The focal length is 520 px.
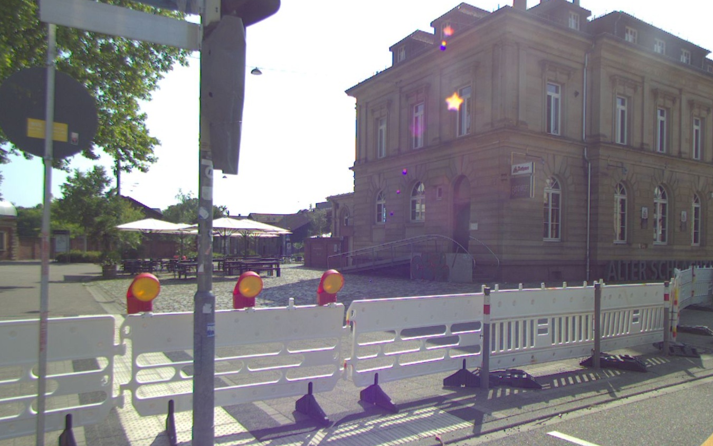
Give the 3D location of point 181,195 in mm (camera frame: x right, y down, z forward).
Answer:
(-24222, -3654, 74283)

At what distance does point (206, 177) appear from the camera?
13.2 feet

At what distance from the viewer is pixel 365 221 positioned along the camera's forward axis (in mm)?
29618

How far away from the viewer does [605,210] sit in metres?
22.7

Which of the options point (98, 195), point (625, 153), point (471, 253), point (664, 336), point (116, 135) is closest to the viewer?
point (664, 336)

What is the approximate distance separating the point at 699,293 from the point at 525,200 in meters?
8.19

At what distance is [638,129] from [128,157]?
81.5 feet

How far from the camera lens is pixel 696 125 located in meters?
27.1

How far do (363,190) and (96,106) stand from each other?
26.2 m

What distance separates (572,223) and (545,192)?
207cm

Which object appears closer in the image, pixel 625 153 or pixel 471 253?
pixel 471 253

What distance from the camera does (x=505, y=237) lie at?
20.4 meters

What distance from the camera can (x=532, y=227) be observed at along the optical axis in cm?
2108

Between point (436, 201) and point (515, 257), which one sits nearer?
point (515, 257)

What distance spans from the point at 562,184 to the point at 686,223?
850 centimetres

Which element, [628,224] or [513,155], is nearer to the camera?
[513,155]

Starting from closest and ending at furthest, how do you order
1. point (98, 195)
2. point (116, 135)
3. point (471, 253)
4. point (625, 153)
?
point (471, 253) → point (625, 153) → point (116, 135) → point (98, 195)

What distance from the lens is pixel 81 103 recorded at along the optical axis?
3.79 meters

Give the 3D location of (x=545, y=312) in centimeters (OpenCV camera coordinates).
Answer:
(244, 110, 658)

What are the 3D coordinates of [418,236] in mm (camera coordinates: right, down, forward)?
(3072, 619, 25339)

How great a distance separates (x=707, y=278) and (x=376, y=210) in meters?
17.7

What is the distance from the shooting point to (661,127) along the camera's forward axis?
2553 cm

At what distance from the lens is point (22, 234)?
4384 centimetres
